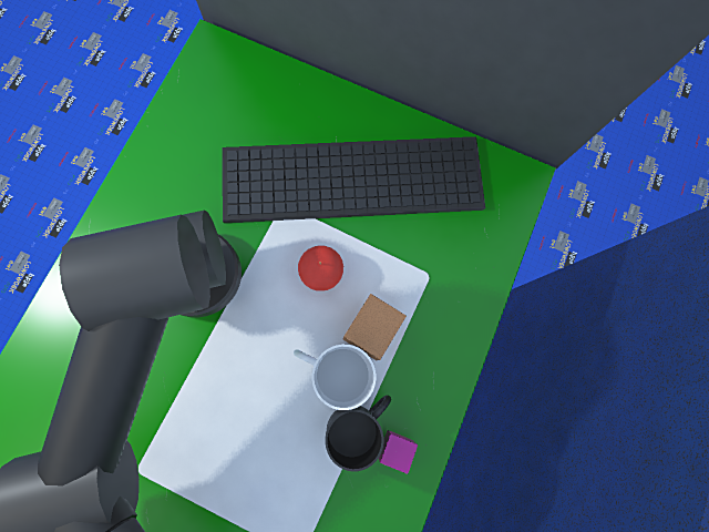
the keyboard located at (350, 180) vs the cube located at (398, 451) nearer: cube
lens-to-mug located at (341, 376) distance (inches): 28.5
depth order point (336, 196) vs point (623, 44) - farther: point (336, 196)
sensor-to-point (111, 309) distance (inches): 18.1
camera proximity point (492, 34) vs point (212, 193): point (492, 34)
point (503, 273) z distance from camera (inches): 30.5
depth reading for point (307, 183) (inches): 30.6
